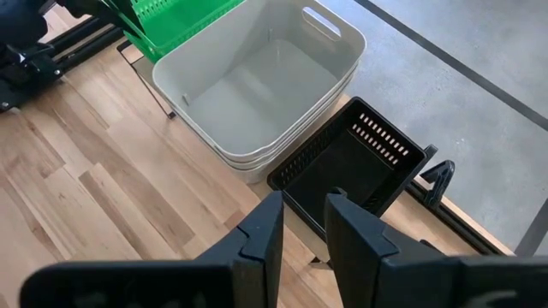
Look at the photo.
### I'm aiming for the bright green basket at (174, 20): left or right from here?
left

### Which way is the black basket at (358, 157) from the fingertips, left or right, and how far? (Unit: millimetres)
right by 94mm

### The distance from the gripper fingertips to the white bin at (252, 75) is what? (Unit: millimetres)
291mm

### by how far is the bright green basket at (174, 20) above or below the gripper axis in the wrist cam image
(Unit: millimetres)
up by 99mm

### depth from camera for the bright green basket at (174, 20)
(Unit: millimetres)
410mm

